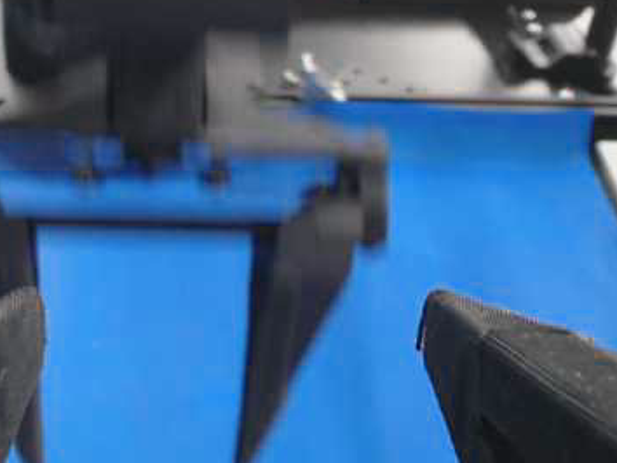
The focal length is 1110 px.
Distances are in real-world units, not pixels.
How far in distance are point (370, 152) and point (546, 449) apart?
182 mm

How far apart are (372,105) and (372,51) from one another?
11.4 centimetres

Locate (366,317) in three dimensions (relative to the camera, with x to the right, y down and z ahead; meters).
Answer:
(0.032, 0.047, 0.604)

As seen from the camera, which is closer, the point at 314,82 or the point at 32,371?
the point at 32,371

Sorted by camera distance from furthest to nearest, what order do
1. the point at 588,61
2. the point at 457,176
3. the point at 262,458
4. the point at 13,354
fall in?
the point at 588,61
the point at 457,176
the point at 262,458
the point at 13,354

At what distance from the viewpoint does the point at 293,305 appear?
29.2cm

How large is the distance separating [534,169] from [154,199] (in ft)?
1.52

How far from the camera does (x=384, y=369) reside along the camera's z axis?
578 mm

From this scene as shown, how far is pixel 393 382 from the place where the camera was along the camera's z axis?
572 mm

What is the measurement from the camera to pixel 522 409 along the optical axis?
0.12 m

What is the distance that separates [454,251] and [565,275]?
0.211 feet

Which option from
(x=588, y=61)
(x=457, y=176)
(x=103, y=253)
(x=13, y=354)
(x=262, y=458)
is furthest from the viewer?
(x=588, y=61)

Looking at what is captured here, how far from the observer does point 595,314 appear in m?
0.63

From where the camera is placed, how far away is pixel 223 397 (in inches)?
21.66

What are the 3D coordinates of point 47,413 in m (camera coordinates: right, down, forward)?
(-0.127, 0.089, 0.530)

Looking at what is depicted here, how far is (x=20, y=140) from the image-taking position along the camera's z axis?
0.28m

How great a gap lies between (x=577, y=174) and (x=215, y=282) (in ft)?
0.84

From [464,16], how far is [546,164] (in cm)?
18.4

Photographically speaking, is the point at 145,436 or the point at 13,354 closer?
the point at 13,354

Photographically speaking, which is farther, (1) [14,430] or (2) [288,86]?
(2) [288,86]

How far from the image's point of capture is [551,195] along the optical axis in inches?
27.61

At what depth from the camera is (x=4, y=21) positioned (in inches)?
27.09

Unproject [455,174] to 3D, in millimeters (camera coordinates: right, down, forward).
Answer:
(92, -35, 705)
